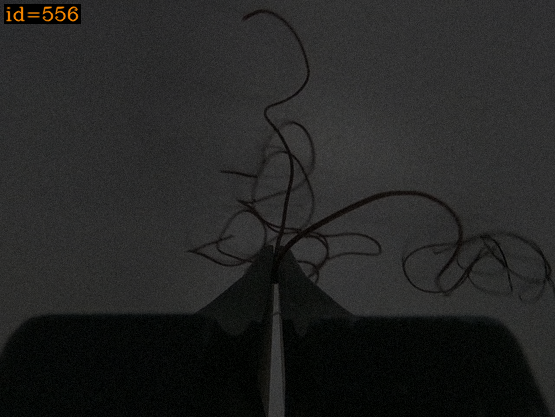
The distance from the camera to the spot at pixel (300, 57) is 9.3 inches.
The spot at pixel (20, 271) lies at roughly 10.8 inches from the camera.
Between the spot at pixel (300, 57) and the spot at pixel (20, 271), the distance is 10.8 inches.
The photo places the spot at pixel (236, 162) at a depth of 10.2 inches.
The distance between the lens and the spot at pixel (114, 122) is 9.4 inches.
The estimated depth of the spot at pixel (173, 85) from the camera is 9.2 inches.
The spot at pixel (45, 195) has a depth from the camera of 10.0 inches.
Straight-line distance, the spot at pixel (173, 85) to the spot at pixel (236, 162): 2.7 inches.
